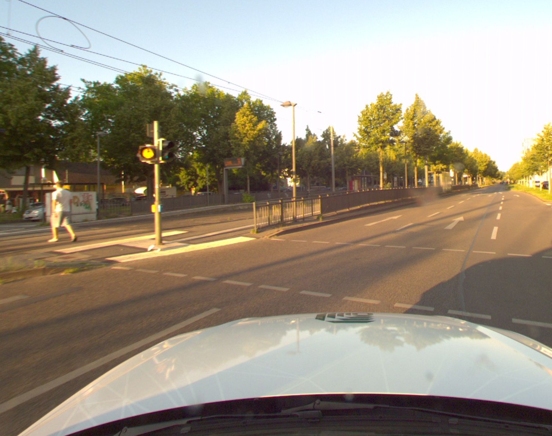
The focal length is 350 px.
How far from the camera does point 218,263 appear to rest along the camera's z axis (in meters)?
7.61

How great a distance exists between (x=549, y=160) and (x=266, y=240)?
119ft

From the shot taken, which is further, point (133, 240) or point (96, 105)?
point (96, 105)

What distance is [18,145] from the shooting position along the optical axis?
27.1 m

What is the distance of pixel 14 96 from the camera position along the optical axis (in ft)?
87.0

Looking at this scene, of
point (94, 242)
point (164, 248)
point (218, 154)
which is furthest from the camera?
point (218, 154)

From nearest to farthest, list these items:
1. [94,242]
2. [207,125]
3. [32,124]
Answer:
1. [94,242]
2. [32,124]
3. [207,125]

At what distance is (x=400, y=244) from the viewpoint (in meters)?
8.69

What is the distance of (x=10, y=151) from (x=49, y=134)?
2.50 metres

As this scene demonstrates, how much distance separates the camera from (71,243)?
11.4m

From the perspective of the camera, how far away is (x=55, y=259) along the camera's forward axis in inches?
351

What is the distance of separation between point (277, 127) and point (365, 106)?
2989 centimetres

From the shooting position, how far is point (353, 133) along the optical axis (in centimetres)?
2316

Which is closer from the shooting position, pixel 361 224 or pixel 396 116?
pixel 361 224

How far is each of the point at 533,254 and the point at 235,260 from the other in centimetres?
644

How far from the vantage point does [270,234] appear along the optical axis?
1127 cm

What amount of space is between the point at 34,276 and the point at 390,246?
7159mm

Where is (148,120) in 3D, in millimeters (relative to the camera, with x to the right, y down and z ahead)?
(-11364, -9036, 34493)

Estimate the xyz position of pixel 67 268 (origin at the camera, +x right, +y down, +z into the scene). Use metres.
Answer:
(-3.76, 0.87, 7.52)

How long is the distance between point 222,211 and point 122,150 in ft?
54.3

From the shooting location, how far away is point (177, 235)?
1200 centimetres

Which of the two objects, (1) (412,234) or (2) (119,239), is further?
(2) (119,239)

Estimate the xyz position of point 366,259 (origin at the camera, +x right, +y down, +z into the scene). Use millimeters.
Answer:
(1931, 851, 7291)
